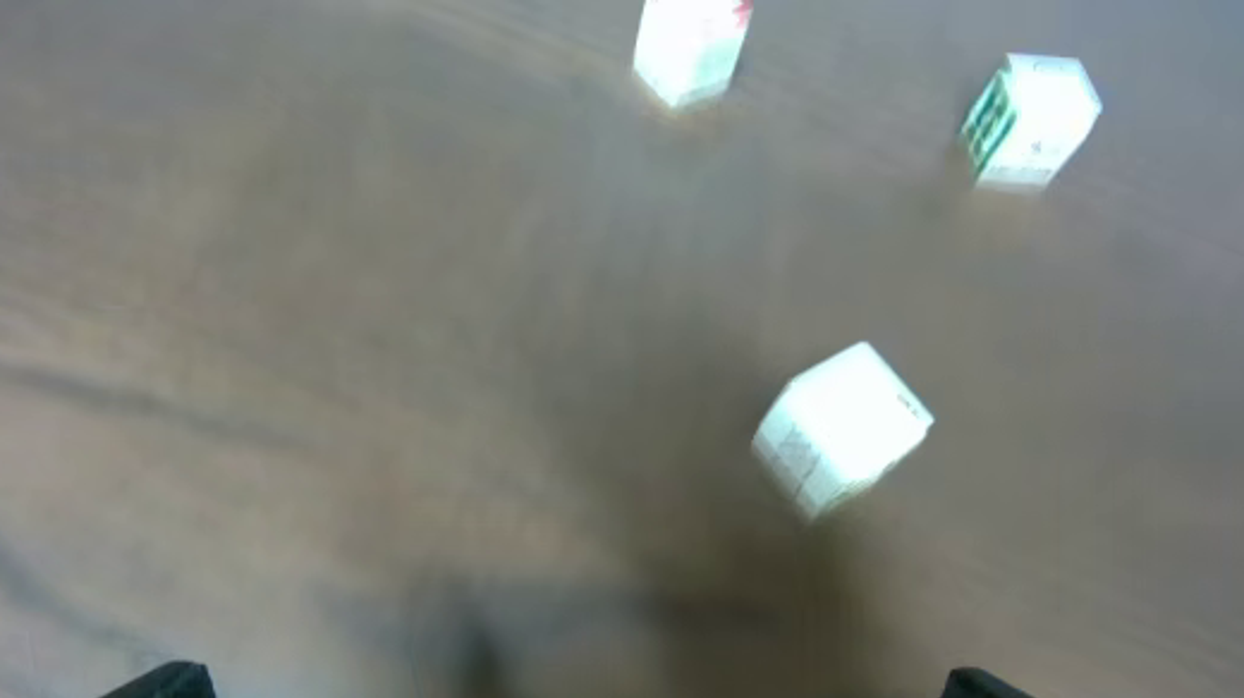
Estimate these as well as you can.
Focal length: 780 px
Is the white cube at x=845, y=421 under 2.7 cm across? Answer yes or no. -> No
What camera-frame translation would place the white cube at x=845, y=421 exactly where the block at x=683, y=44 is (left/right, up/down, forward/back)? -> 3.3 cm left, 14.3 cm up, 7.8 cm forward
